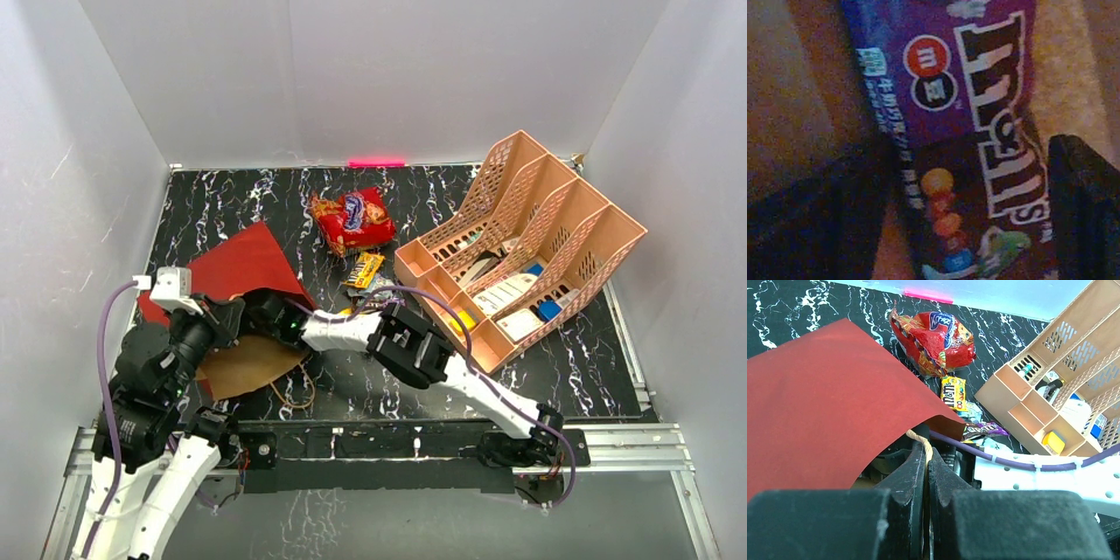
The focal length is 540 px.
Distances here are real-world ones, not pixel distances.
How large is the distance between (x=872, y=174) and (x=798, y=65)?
0.101 feet

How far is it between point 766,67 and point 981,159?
5.4cm

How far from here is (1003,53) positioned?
12.5 cm

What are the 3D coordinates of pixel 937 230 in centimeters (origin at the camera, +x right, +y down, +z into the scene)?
(0.1, 2.3, 14.4)

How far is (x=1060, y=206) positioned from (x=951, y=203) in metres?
0.029

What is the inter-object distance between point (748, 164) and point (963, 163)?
49 millimetres

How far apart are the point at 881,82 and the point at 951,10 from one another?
0.93 inches

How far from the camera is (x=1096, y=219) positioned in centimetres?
8.9

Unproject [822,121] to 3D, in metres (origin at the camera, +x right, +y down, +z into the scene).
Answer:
(-0.027, -0.005, 0.136)

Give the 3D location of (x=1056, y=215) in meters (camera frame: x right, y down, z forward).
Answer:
(0.031, 0.019, 0.134)

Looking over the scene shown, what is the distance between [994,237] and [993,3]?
2.52 inches

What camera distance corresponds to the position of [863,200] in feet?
0.392

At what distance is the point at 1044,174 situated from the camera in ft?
0.470

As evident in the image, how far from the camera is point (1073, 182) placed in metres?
0.107

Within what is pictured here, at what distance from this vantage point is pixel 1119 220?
82 millimetres

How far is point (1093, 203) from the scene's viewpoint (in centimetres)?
9.1

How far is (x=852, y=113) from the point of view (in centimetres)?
14.2

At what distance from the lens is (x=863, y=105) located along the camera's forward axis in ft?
0.476
